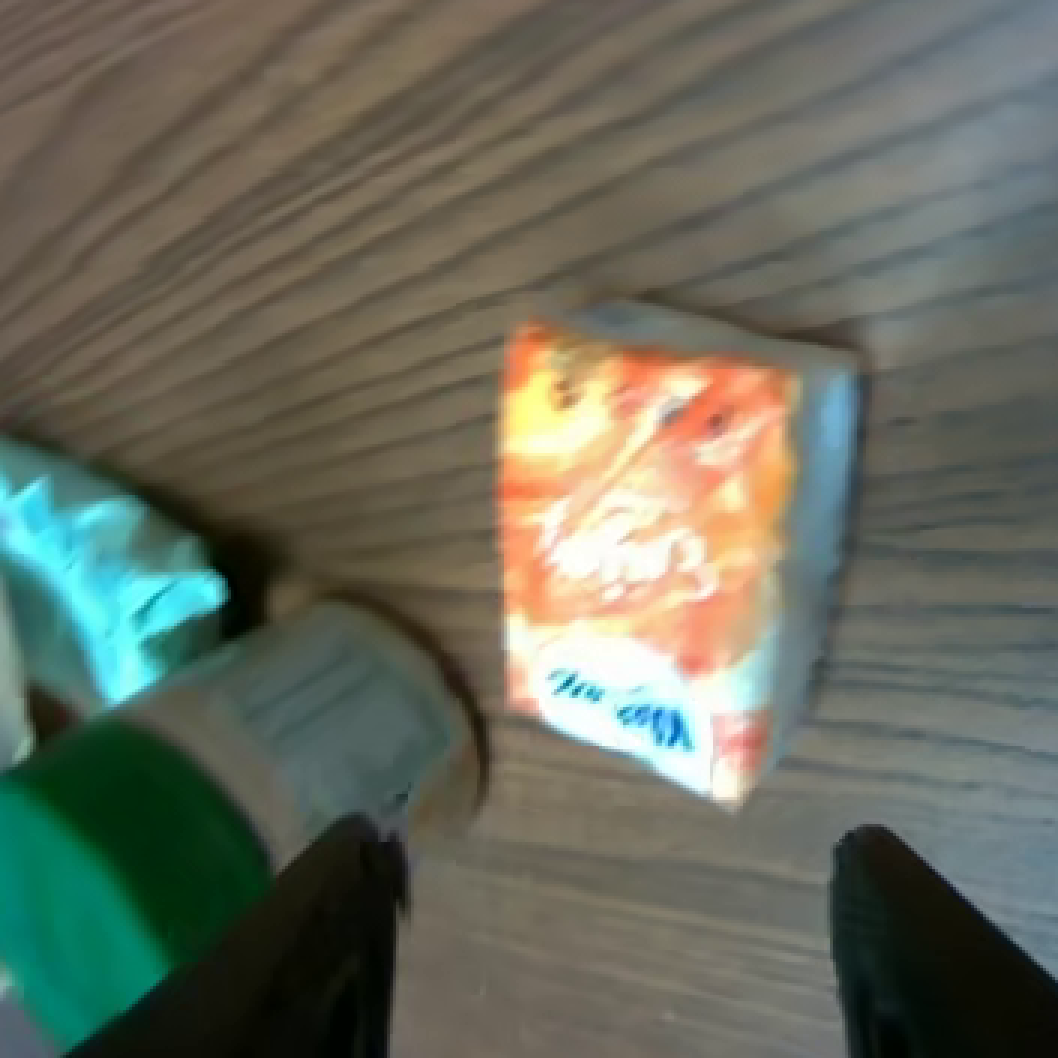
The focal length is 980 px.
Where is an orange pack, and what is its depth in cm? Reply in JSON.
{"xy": [678, 418], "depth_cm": 14.2}
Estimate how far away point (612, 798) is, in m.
0.214
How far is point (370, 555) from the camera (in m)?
0.227
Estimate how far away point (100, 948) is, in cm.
16.9
